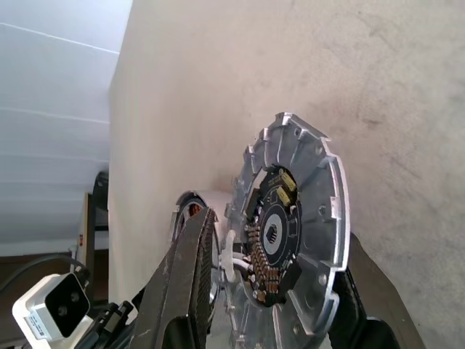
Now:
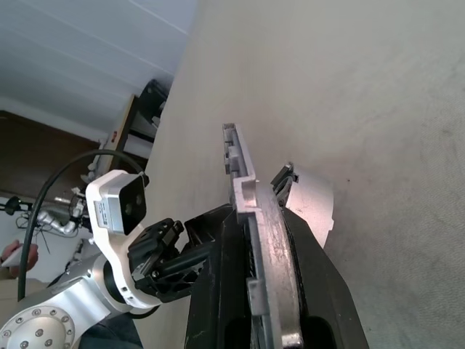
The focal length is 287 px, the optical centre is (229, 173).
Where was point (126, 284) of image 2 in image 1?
out of view
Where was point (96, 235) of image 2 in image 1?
[37, 347]
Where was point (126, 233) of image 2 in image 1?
[66, 335]
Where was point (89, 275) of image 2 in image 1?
out of view
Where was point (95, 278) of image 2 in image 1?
out of view
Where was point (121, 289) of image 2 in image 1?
out of view
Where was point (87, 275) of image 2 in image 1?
out of view
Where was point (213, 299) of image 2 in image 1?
on the gripper
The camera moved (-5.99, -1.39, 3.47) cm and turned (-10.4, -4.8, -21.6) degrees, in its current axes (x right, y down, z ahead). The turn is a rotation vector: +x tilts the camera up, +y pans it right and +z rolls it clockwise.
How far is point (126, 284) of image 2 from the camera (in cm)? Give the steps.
In image 1: out of view, so can't triangulate
Estimated depth ≈ 21.2 cm
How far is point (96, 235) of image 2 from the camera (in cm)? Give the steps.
In image 1: (37, 347)
Lens distortion: small
With the camera's turn undone = (37, 347) rotated by (10.4, 4.8, 21.6) degrees = (45, 210)
Shift in x = 45 − 96 = -51 px
Pixels from centre = 45 − 229 = -184 px
Depth = (focal length × move right − pixels from centre × move ahead) ÷ shift = (287 × (-5.99) − (-184) × 3.47) ÷ (-51) = (-1719.13 − (-638.48)) ÷ (-51) = -1080.65 ÷ (-51) = 21.2 cm
